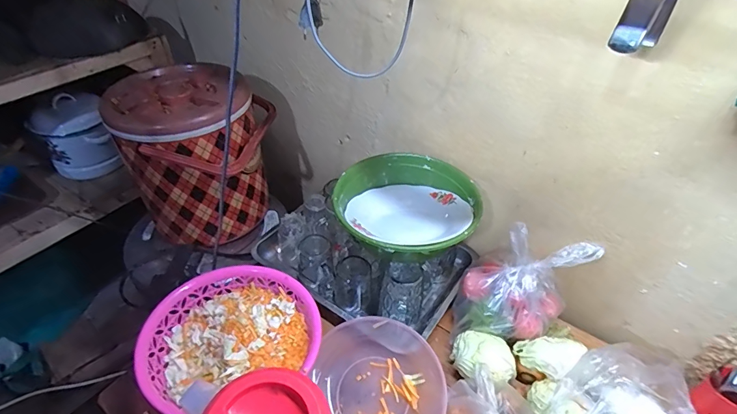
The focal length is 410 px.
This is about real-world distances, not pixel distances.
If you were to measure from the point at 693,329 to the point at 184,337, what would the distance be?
2.663 feet

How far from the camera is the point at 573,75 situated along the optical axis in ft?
1.855

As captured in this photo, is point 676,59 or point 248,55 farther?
point 248,55

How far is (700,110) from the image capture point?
1.624 ft

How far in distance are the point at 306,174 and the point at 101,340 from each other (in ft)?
2.871

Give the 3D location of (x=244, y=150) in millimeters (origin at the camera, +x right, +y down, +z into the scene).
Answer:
(-246, -113, 817)

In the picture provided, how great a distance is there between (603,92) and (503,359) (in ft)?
1.369

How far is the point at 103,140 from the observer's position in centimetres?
106.4

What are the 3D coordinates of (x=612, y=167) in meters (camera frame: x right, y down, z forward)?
(0.352, -0.057, 0.593)

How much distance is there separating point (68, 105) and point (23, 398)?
80.0 cm

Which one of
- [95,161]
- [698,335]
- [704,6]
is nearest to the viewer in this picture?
[704,6]

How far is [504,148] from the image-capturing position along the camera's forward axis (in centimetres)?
70.0

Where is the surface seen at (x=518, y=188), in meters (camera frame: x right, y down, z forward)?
(0.259, -0.032, 0.711)

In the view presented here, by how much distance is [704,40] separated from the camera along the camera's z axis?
18.07 inches

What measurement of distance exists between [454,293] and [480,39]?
432mm

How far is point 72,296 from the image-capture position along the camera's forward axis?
152.1cm

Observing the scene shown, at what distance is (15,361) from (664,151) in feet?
5.555

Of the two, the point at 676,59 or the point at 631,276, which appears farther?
the point at 631,276

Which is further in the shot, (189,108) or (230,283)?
(189,108)

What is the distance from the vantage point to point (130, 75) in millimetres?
882

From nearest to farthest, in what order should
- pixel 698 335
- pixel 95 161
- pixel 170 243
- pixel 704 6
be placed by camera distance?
pixel 704 6
pixel 698 335
pixel 170 243
pixel 95 161

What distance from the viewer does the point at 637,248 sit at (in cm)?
63.3

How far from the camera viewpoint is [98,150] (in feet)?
3.543
